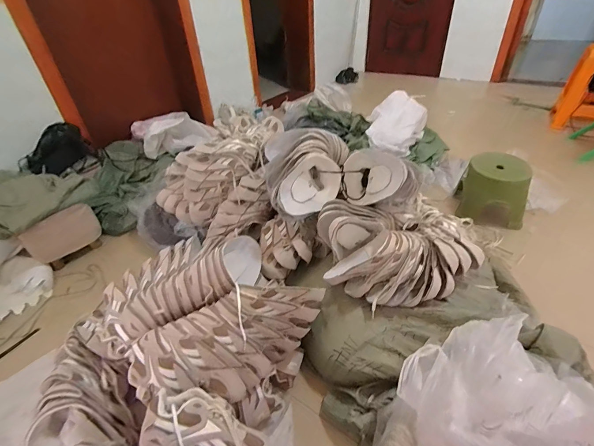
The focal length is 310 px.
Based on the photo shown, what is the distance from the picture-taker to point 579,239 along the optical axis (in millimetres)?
1287

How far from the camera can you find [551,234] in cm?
131.0

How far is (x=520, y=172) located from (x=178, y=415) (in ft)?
4.81

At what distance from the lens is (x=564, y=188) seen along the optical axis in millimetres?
1594

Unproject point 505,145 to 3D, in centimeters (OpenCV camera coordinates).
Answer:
(148.0, -55.3, 220.8)

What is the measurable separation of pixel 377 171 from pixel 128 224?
117.4cm

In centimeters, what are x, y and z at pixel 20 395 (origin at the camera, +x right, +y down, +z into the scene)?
(-75.1, 46.9, 84.7)

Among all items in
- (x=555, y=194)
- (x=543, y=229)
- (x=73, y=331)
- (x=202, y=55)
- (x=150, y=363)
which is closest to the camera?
(x=150, y=363)

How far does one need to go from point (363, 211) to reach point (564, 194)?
1.25 meters

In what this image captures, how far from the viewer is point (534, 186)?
1635mm

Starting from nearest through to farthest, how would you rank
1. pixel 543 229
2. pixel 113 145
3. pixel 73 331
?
pixel 73 331
pixel 543 229
pixel 113 145

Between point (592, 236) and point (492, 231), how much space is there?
1.326 ft

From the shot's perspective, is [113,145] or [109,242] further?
[113,145]

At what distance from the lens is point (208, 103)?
2.30 meters

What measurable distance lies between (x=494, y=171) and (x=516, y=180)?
0.09m

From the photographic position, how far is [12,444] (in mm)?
771

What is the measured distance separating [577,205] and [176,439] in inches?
73.45

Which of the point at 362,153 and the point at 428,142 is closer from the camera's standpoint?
the point at 362,153

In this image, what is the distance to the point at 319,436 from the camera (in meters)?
0.77

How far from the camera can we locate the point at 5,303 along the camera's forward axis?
1123 mm

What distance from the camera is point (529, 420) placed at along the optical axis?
0.50 metres

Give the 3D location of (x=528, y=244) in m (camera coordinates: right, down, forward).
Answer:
(0.932, 0.086, 1.252)
